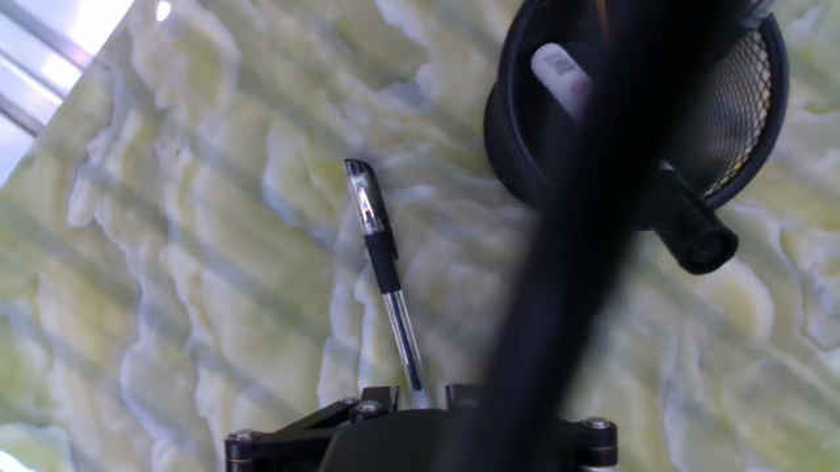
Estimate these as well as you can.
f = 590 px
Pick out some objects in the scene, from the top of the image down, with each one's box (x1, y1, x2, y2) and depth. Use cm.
- black mesh pen holder: [484, 0, 789, 274]; 18.8 cm
- white marker: [532, 43, 592, 121]; 24.3 cm

